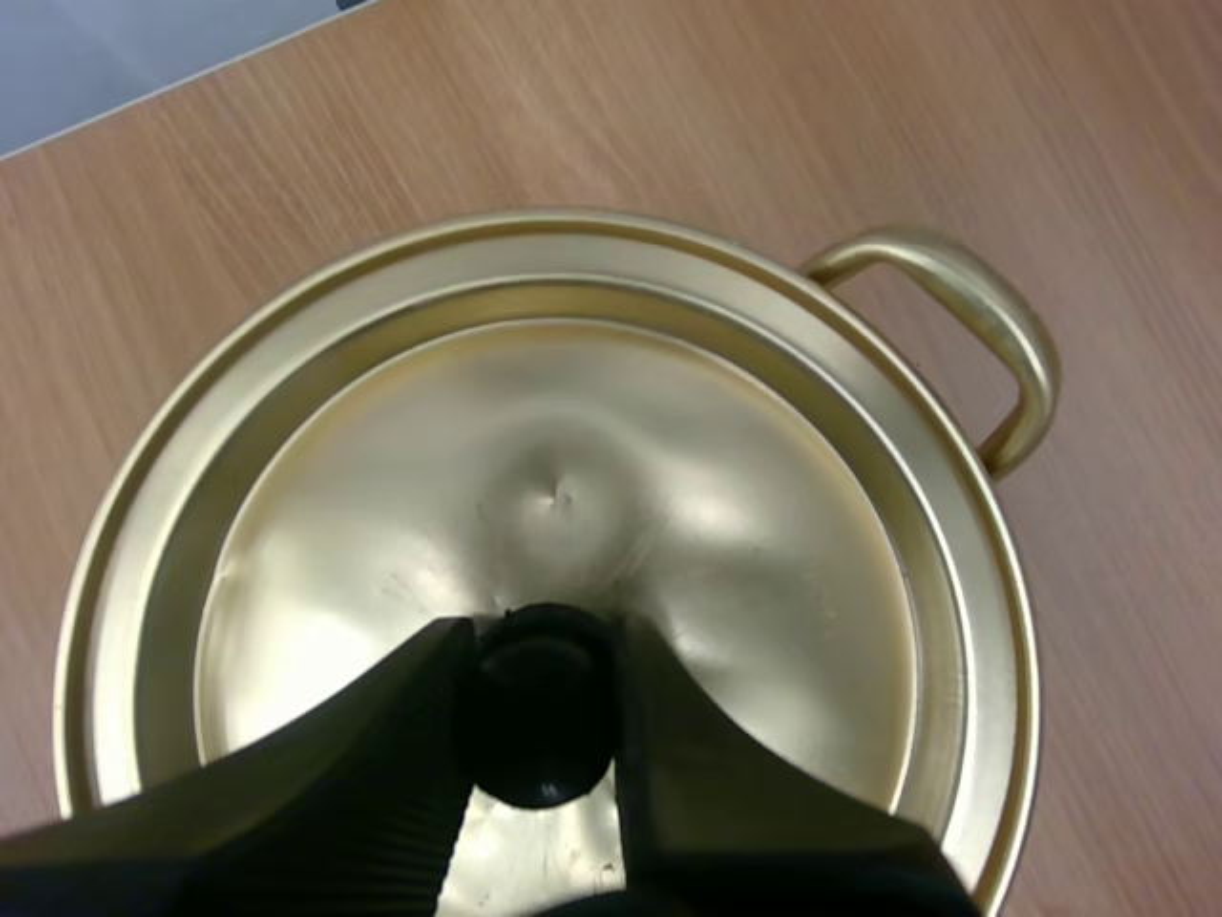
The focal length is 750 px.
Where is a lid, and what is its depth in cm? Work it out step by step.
Position in the image: (596, 411)
Endpoints: (113, 490), (1022, 585)
Apparent span = √((1022 − 113)² + (585 − 490)²) = 914 px
True span ≈ 15.8 cm
Distance = focal length × true span / apparent span = 750 × 15.8 / 914 = 13.0 cm
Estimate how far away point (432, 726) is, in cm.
10.2
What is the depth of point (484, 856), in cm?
13.1
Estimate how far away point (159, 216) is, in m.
0.221
